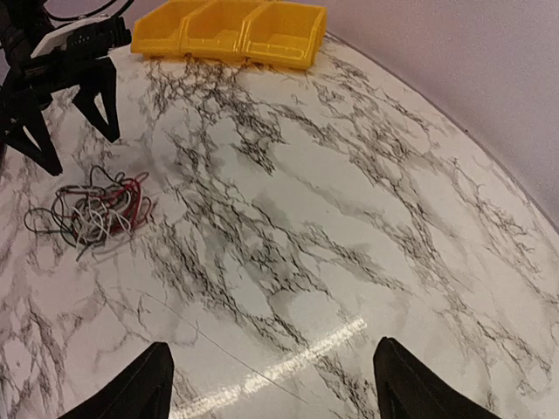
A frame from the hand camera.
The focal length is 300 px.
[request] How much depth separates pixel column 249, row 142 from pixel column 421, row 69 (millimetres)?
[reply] approximately 82 millimetres
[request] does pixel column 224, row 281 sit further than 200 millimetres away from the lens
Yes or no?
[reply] yes
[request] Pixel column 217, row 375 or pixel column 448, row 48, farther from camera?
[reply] pixel column 448, row 48
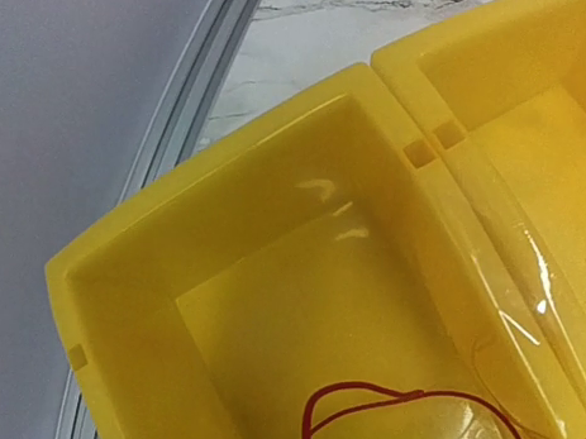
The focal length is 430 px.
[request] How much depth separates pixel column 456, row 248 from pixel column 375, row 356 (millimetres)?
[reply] approximately 67 millimetres
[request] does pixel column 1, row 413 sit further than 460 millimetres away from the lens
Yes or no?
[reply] no
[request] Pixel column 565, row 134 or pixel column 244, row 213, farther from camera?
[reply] pixel column 565, row 134
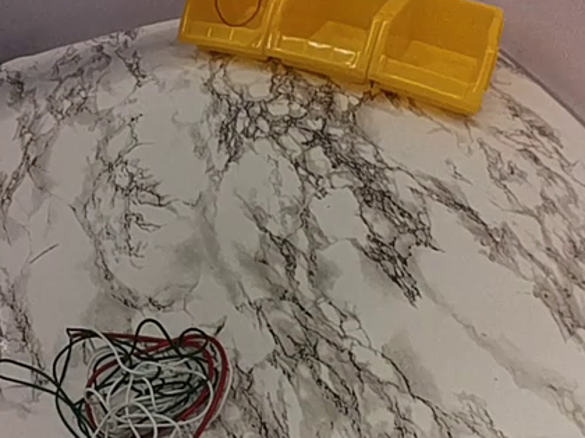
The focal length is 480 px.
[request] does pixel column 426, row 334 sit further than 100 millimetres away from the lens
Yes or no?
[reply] yes
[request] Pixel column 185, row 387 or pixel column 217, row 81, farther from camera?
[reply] pixel column 217, row 81
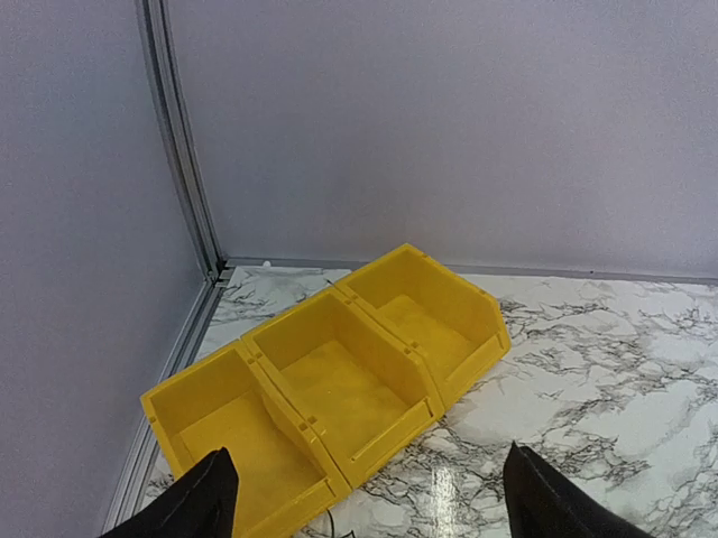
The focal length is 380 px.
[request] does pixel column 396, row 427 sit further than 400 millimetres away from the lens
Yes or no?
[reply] no
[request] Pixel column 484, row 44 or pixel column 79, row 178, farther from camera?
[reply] pixel column 484, row 44
